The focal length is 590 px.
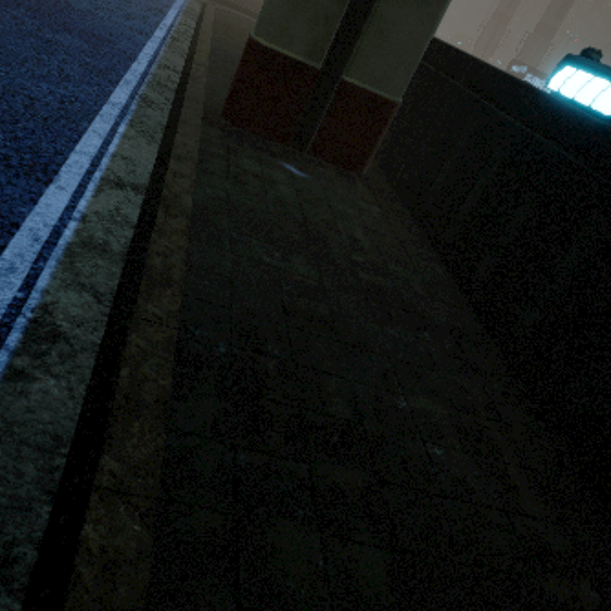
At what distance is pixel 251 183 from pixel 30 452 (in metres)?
4.31

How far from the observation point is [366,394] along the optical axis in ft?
12.7

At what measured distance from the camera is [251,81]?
7463mm

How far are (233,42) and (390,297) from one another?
35.7ft

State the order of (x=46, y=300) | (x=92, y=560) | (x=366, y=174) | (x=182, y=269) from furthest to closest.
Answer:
(x=366, y=174) > (x=182, y=269) > (x=46, y=300) > (x=92, y=560)

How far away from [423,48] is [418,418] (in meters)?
5.60

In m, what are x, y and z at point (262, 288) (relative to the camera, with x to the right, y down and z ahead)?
(-0.34, -0.14, 4.44)

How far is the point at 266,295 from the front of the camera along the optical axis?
4373 mm

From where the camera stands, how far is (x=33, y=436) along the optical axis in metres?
2.50

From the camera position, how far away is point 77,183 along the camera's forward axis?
4.54 metres

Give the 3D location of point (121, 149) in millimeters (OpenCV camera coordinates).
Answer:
(-1790, -1526, 5507)

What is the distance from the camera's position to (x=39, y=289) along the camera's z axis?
328cm

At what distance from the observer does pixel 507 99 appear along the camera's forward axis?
668cm

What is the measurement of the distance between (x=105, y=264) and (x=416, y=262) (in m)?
3.59

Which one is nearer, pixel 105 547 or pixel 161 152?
pixel 105 547

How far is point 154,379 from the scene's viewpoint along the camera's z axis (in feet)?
10.1

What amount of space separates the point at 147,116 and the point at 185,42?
18.9 ft

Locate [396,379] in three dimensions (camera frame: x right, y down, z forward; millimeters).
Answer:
(623, 509, 4188)

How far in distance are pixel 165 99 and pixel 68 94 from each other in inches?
65.7

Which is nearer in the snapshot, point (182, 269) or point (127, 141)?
point (182, 269)

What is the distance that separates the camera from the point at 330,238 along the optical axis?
231 inches

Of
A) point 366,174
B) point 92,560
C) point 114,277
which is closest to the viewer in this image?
point 92,560
